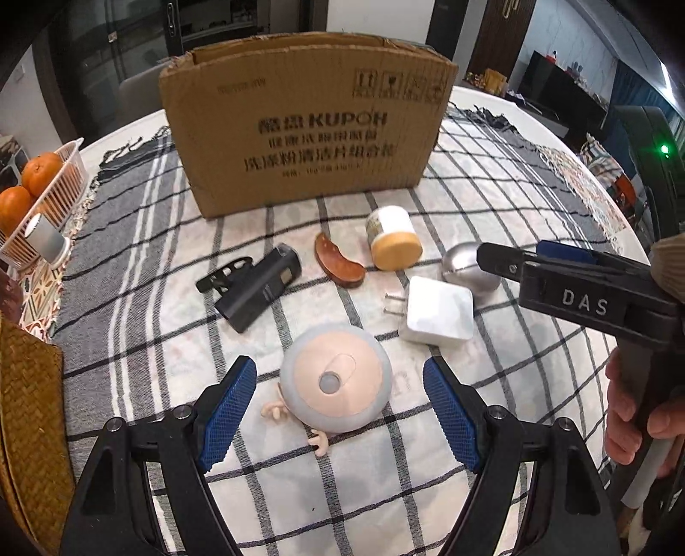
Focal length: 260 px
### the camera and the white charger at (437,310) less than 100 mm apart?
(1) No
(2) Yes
1

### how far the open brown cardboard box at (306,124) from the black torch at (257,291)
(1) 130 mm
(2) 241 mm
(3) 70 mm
1

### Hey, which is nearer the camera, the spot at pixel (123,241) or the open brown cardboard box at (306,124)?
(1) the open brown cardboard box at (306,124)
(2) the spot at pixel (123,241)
1

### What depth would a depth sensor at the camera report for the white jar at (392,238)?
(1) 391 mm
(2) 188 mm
2

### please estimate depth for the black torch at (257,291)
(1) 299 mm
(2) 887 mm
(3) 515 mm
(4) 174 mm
4

